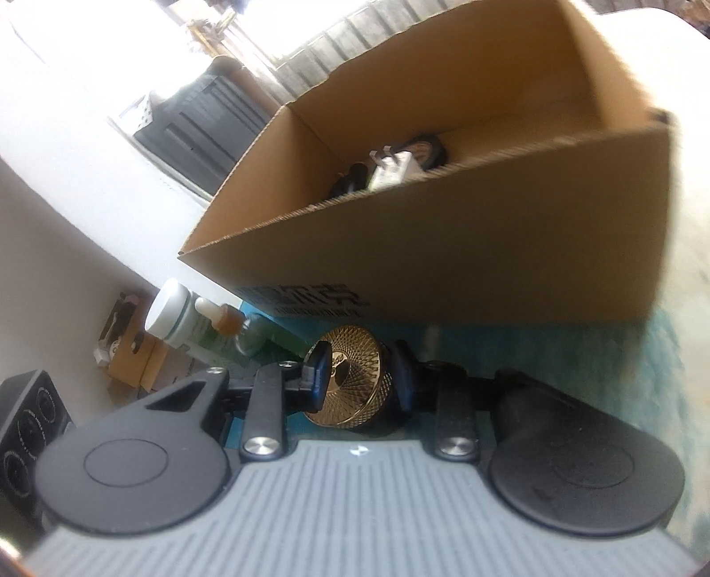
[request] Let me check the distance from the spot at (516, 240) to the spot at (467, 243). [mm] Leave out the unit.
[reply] 19
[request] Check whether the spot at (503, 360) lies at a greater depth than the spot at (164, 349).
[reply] no
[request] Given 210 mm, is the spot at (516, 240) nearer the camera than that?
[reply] yes
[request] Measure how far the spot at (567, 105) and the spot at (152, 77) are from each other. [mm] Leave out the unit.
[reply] 2160
